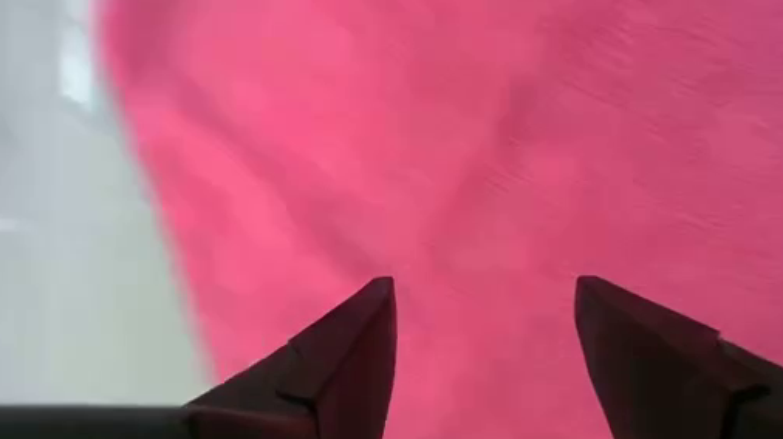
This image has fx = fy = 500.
According to the wrist camera, the small bright pink looped-pile towel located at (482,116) sits relative to the claw's center line at 0.030 m up.
Along the gripper's pointing direction, the small bright pink looped-pile towel lies ahead of the fingertips by 0.082 m.
